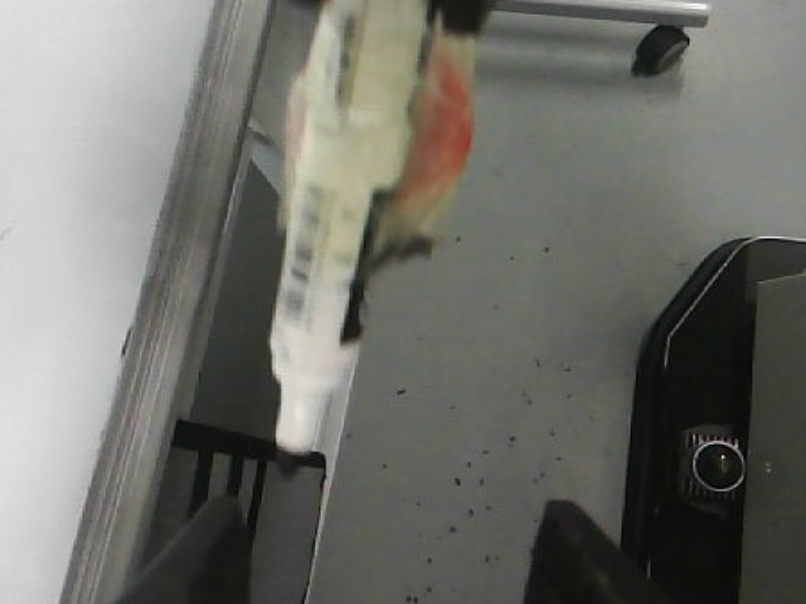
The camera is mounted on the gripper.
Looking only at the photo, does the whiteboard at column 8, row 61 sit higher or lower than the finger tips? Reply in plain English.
In the photo, the whiteboard at column 8, row 61 appears higher than the finger tips.

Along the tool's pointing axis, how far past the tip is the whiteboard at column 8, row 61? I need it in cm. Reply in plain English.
Counting only the direction the gripper points, the whiteboard at column 8, row 61 is ahead of the jaw tips by 15.3 centimeters.

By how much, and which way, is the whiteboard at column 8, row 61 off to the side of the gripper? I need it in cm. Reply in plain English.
The arm's lateral step to align the jaws with the whiteboard at column 8, row 61 is 10.1 centimeters left.

